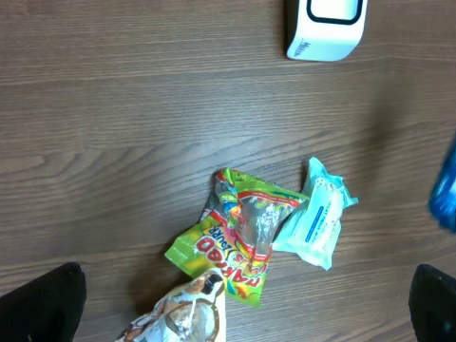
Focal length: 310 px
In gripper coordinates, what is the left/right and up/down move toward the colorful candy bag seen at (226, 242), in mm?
21 millimetres left, then 165 millimetres down.
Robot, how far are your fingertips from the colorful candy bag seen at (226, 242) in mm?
278 millimetres.
